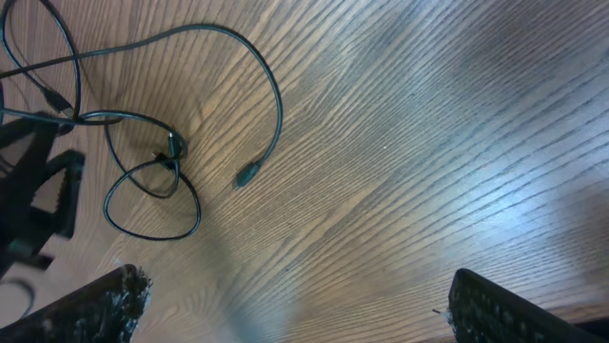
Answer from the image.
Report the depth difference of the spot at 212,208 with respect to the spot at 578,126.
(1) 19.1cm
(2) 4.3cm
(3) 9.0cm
(1) 19.1cm
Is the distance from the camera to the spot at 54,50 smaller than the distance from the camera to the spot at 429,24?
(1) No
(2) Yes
(1) No
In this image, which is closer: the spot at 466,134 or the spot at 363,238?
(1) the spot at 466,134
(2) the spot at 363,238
(1) the spot at 466,134
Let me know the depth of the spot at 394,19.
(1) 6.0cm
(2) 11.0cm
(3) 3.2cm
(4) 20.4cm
(4) 20.4cm
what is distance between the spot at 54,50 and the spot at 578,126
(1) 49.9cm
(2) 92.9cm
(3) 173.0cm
(1) 49.9cm
